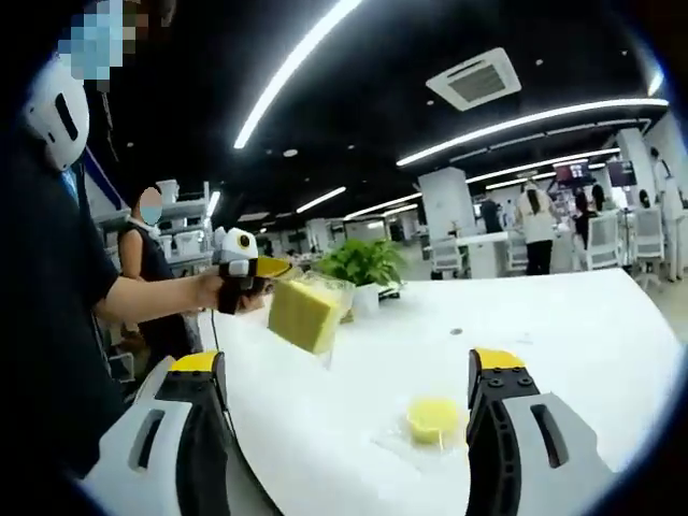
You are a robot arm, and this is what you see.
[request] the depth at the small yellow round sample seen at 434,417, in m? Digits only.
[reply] 0.247
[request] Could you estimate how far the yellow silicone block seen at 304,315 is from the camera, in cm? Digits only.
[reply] 25.1
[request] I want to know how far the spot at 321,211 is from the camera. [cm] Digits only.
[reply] 553.4
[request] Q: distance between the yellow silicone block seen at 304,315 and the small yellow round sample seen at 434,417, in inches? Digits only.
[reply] 9.5
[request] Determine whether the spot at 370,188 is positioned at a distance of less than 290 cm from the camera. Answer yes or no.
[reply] no
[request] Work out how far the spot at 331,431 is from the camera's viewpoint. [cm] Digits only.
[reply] 30.2
